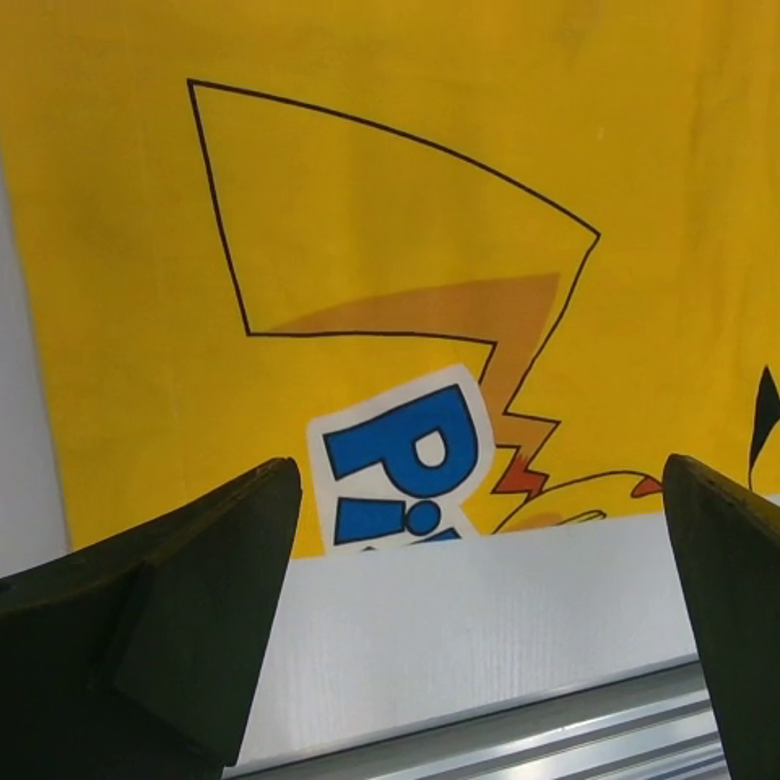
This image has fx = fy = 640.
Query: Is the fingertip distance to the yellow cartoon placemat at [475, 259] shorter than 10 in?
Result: yes
